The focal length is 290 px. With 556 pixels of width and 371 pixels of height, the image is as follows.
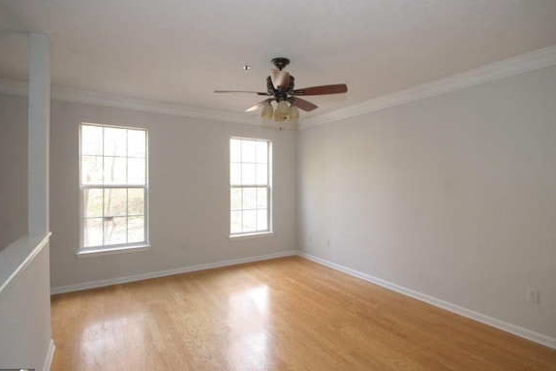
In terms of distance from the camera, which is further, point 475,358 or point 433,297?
point 433,297

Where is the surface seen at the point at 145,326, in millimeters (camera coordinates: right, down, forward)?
(-1287, 1377, 2905)

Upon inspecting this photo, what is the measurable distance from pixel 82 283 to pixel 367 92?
4448mm

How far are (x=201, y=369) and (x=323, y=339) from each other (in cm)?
107

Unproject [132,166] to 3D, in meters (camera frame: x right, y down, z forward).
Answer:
(-2.09, -0.28, 4.26)

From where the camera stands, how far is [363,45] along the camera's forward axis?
8.13ft

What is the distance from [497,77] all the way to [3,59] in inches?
190

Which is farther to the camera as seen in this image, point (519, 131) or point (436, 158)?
point (436, 158)

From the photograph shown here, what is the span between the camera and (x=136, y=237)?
4301mm

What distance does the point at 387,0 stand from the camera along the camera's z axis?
187 cm

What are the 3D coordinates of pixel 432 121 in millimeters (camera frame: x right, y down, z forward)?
(1822, -754, 3433)

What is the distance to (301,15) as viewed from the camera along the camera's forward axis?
2.05 m

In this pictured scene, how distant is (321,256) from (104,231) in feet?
11.0

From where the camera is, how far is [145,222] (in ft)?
14.2

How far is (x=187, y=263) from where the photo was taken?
4619 mm

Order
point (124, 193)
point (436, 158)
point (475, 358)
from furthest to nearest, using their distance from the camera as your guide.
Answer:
point (124, 193)
point (436, 158)
point (475, 358)

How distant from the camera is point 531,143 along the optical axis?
8.72ft

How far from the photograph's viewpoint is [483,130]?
298 cm

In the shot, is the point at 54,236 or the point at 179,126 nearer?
the point at 54,236

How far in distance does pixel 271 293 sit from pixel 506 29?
350cm

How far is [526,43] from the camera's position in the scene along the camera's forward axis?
7.92ft

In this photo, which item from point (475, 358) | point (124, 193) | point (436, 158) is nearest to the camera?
point (475, 358)

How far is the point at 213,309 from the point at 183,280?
1.14m
